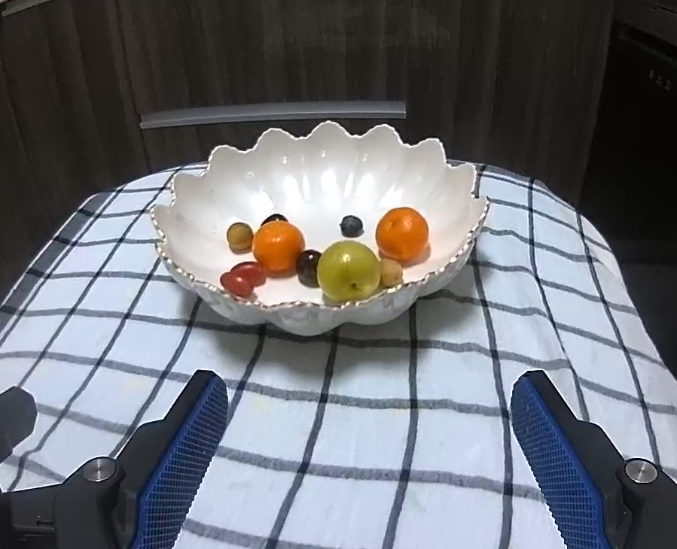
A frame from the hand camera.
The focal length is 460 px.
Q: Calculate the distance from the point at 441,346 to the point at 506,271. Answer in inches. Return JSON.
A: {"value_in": 4.1}
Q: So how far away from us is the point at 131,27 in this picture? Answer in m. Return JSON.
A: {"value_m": 0.782}
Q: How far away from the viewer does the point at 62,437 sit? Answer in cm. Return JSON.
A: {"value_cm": 27.1}
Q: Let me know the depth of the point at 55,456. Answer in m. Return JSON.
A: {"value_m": 0.258}
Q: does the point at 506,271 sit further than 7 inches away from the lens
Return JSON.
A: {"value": true}
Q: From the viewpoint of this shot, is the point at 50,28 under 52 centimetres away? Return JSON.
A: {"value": false}
